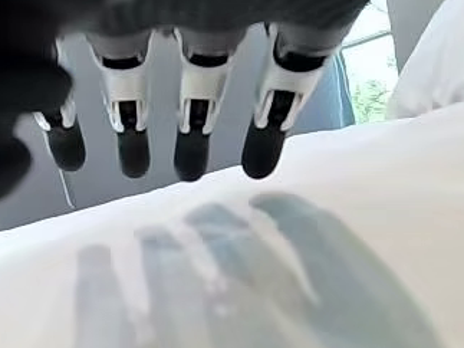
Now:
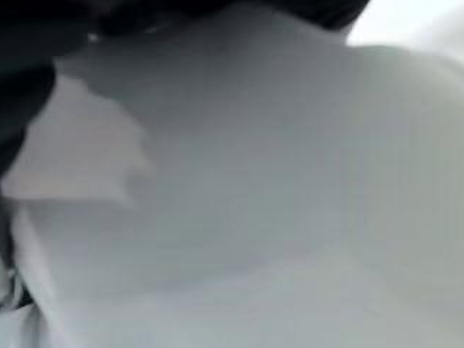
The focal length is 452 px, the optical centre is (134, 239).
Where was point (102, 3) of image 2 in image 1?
on the gripper
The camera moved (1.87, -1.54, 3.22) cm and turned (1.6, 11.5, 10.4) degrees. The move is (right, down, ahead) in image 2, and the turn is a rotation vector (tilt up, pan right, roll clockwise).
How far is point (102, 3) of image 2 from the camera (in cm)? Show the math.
In image 1: it moves with the camera, so can't triangulate
Depth ≈ 6.2 cm
